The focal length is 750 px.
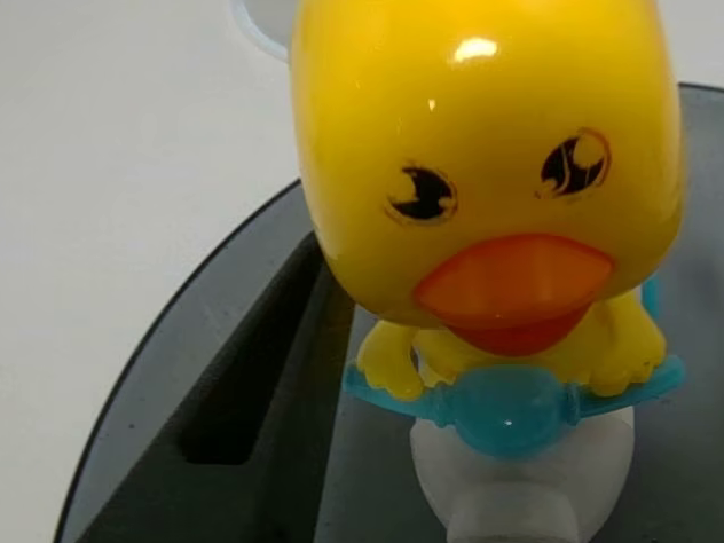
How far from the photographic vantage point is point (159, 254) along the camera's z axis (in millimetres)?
252

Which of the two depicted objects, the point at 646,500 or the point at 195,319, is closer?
the point at 646,500

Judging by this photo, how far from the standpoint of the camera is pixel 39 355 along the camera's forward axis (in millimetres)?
237

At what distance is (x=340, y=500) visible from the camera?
0.180m

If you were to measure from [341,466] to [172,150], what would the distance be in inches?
5.69

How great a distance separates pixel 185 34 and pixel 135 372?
17.0 cm

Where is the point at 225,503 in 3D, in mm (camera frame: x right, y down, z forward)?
(-14, 24, 82)

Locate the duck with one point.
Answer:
(488, 139)

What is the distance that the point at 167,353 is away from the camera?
7.92 inches

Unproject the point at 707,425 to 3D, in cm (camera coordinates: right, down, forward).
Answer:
(8.3, 3.8, 16.9)

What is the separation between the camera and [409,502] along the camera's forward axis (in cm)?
17.6

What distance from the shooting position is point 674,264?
0.194m

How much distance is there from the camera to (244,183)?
263 mm

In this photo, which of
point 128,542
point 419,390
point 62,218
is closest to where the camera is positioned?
point 128,542

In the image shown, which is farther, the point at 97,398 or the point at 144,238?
the point at 144,238

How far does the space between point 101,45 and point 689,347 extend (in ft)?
0.856

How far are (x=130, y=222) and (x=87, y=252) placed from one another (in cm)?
1.6

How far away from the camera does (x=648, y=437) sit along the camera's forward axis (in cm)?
17.2
